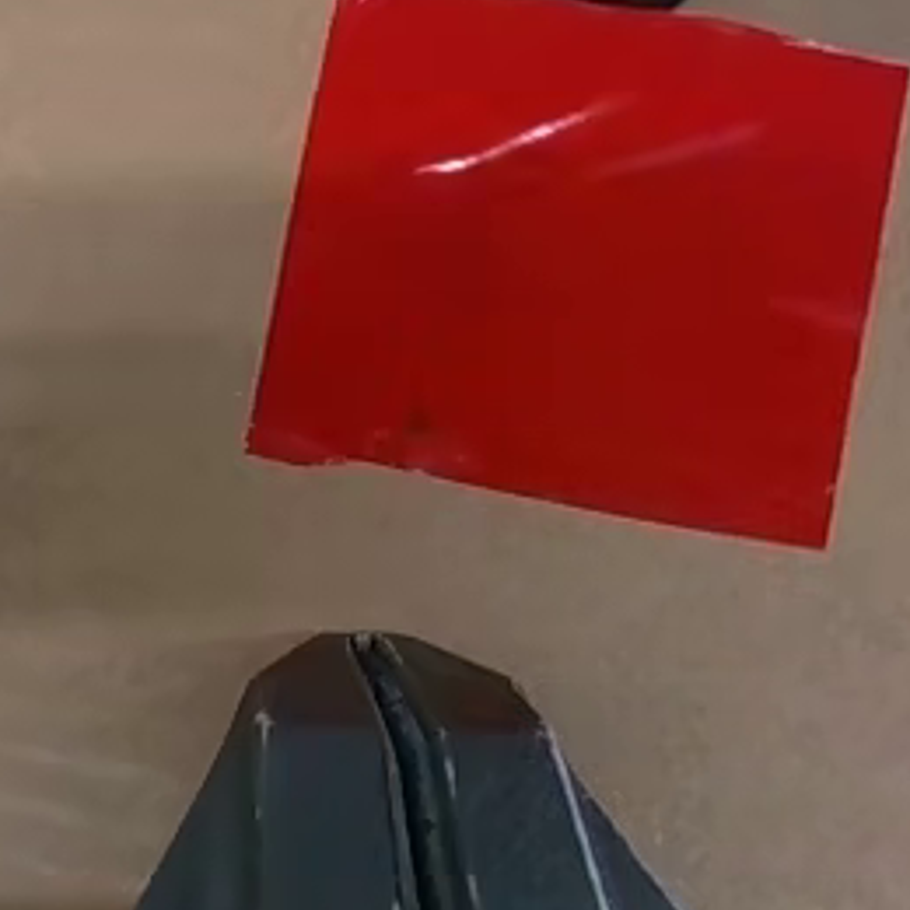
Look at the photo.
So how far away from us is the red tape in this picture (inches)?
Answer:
3.9
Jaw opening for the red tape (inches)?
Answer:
1.7
